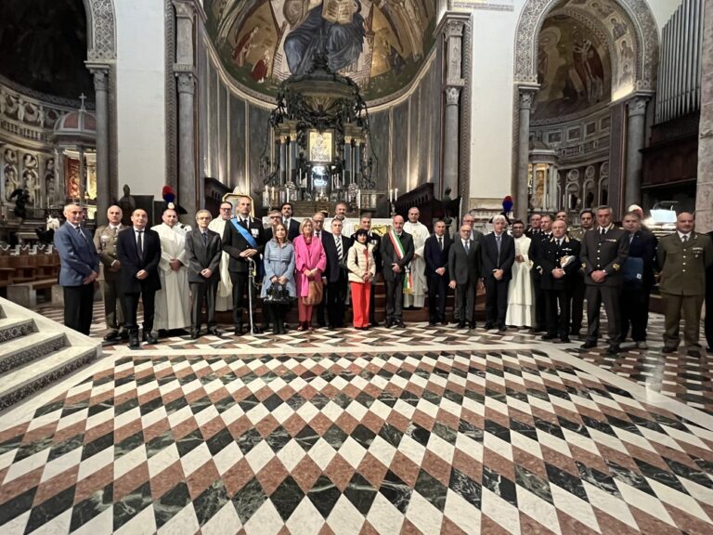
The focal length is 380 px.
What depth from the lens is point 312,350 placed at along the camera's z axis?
479cm

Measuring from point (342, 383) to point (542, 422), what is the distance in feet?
5.73

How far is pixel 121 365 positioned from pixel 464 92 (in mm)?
11057

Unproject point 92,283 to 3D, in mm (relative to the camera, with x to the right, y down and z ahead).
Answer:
(-3386, 208, 4926)

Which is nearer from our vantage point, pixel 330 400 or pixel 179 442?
pixel 179 442

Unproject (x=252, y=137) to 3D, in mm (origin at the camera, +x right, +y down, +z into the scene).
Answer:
(-4849, -6110, 18000)

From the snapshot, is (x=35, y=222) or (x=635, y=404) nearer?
(x=635, y=404)

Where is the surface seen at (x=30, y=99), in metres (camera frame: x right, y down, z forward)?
(-14.93, -7.67, 17.58)

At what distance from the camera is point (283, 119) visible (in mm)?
16547

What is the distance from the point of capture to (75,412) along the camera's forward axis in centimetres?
306

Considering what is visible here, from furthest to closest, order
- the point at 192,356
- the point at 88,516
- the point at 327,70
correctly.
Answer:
1. the point at 327,70
2. the point at 192,356
3. the point at 88,516

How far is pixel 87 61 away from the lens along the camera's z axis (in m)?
9.80

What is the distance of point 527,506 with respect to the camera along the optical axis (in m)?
2.01

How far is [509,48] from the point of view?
11219 mm

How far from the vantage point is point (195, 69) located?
1047 centimetres

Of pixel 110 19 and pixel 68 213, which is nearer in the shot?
pixel 68 213

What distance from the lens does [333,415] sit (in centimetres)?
303

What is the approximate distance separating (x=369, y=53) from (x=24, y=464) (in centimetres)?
1951

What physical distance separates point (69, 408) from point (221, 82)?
14.7 meters

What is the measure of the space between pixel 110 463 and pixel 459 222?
33.1ft

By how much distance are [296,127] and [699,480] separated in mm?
16656

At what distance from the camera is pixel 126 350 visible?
15.6ft

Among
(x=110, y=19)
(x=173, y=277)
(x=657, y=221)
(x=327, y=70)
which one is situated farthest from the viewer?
(x=327, y=70)
